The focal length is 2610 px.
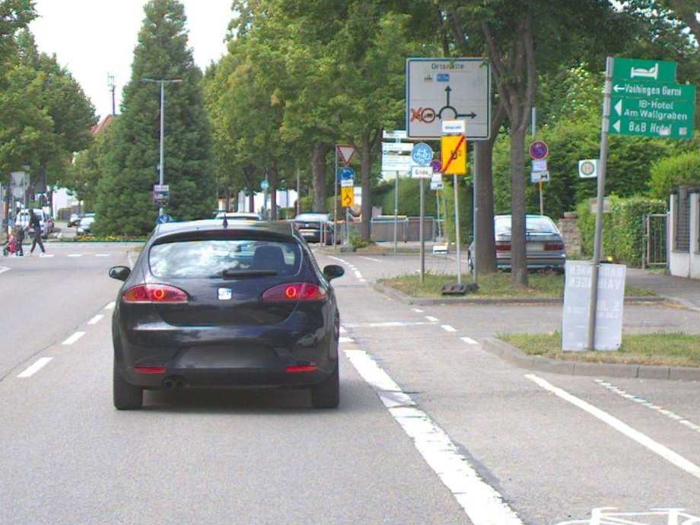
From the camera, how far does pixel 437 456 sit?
16249 millimetres

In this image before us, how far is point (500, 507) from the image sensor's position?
13.4 metres

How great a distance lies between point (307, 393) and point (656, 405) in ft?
9.80

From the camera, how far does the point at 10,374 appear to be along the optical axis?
24.6m

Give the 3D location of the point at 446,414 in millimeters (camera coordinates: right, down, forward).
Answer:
(724, 1131, 19603)

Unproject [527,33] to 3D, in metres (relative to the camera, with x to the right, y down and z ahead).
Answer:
(2.99, -3.83, 43.94)

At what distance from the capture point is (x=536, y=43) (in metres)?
46.1

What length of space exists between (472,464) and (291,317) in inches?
136

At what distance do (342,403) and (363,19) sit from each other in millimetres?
33070

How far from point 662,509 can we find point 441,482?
1.75 m

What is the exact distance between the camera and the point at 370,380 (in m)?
23.3

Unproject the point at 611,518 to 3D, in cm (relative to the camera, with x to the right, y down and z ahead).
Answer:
(129, 126, 1295)

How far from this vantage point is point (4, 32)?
69484 millimetres

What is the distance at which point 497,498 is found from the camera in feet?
45.3

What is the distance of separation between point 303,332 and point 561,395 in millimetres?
3305

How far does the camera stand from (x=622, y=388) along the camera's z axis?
22418mm

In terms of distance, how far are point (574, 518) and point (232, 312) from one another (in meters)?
6.13

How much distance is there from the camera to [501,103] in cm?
4837
